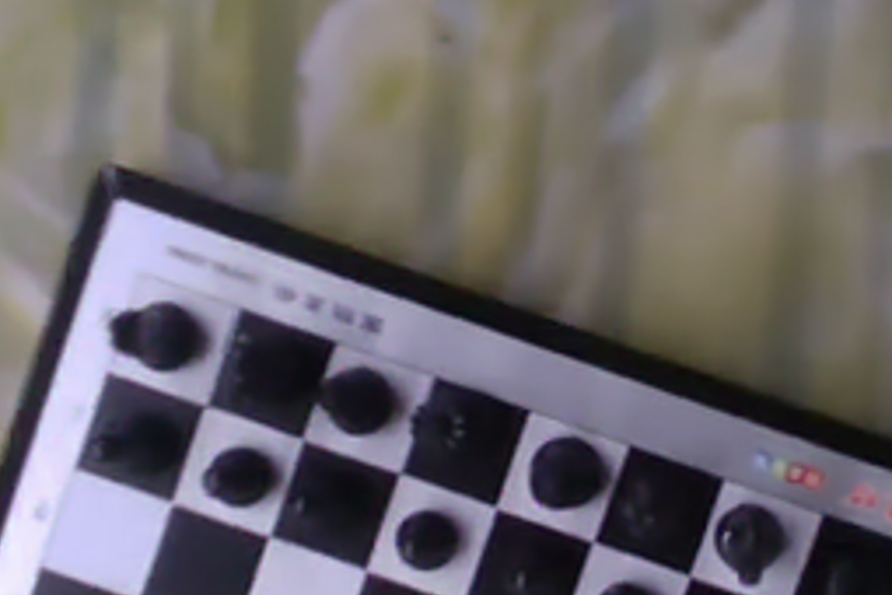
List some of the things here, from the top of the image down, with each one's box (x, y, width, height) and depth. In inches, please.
black chess piece: [108, 301, 98, 70]; 13.0 in
black chess piece: [227, 340, 98, 70]; 13.3 in
black chess piece: [318, 368, 81, 70]; 13.0 in
black chess piece: [413, 385, 84, 70]; 12.2 in
black chess piece: [87, 413, 98, 63]; 13.3 in
black chess piece: [528, 438, 81, 73]; 13.0 in
black chess piece: [203, 448, 73, 60]; 13.1 in
black chess piece: [714, 504, 73, 84]; 13.0 in
black chess piece: [395, 511, 67, 59]; 13.1 in

